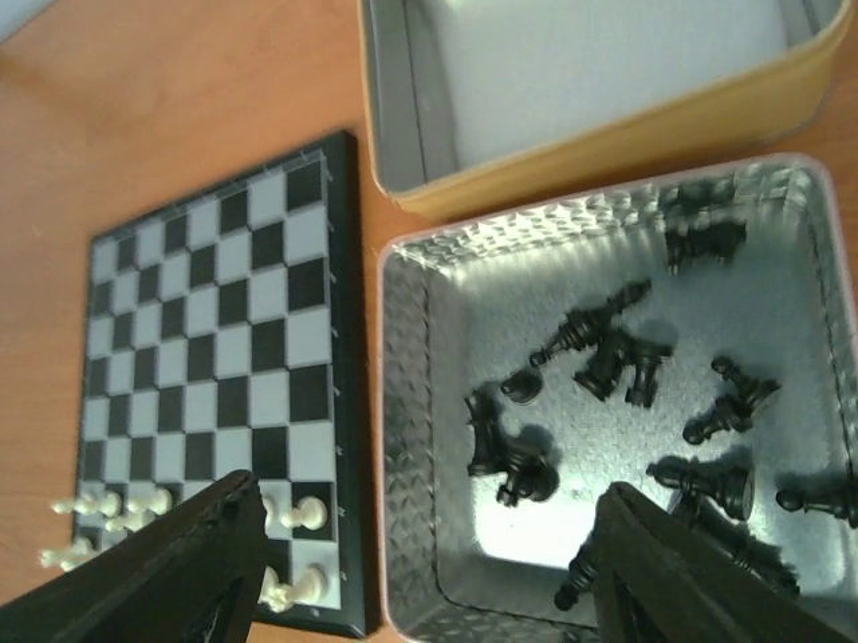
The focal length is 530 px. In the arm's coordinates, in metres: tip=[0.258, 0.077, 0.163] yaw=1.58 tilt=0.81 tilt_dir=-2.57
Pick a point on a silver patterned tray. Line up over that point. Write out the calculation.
Silver patterned tray: at (477, 291)
Going straight down, the gripper lands at: (614, 447)
Offset right in the picture ≈ -0.062 m
Offset up in the picture ≈ 0.077 m
Picture right, in the arm's axes = (cos(yaw), sin(yaw)) = (cos(1.58), sin(1.58)) = (-0.009, 1.000)
Picture up, in the arm's axes = (-sin(yaw), cos(yaw)) = (-1.000, -0.009)
Move = offset right × picture right + offset up × picture up = -0.062 × (-0.009, 1.000) + 0.077 × (-1.000, -0.009) = (-0.076, -0.063) m
Target = tip + move = (0.258, 0.077) + (-0.076, -0.063) = (0.182, 0.014) m
Distance to move = √((-0.076)² + (-0.063)²) = 0.099 m
Lined up before the move (within 0.02 m)? 0.099 ≥ 0.02, so no
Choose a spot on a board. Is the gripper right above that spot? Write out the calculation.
Board: at (224, 365)
Going straight down, the gripper lands at: (614, 447)
Offset right in the picture ≈ -0.236 m
Offset up in the picture ≈ 0.046 m
Picture right, in the arm's axes = (cos(yaw), sin(yaw)) = (cos(1.58), sin(1.58)) = (-0.009, 1.000)
Picture up, in the arm's axes = (-sin(yaw), cos(yaw)) = (-1.000, -0.009)
Move = offset right × picture right + offset up × picture up = -0.236 × (-0.009, 1.000) + 0.046 × (-1.000, -0.009) = (-0.044, -0.236) m
Target = tip + move = (0.258, 0.077) + (-0.044, -0.236) = (0.214, -0.159) m
Distance to move = √((-0.044)² + (-0.236)²) = 0.240 m
Lined up (within 0.02 m)? 0.240 ≥ 0.02, so no
